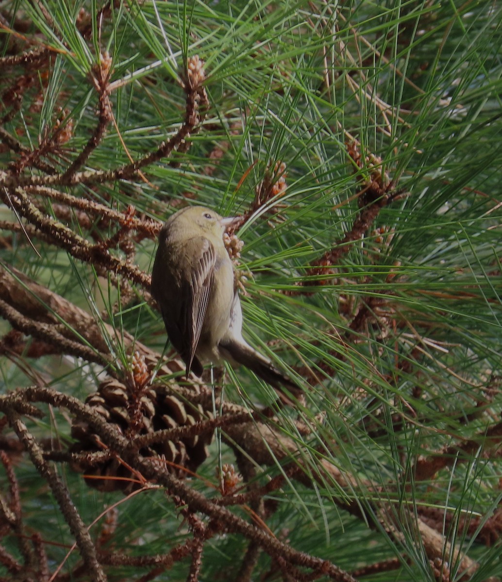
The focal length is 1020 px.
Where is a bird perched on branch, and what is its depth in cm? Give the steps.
Location: (205, 297)
Edges: (172, 216), (283, 401)
Size in pixels = sqrt((283 - 172)^2 + (401 - 216)^2) = 216 px
Actual size: about 11.1 cm
Distance from the camera = focal length * actual size / size in pixels = 1020 * 11.1 / 216 = 52.4 cm
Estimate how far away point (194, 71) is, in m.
0.42
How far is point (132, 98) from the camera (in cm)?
62.3
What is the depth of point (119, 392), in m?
0.56
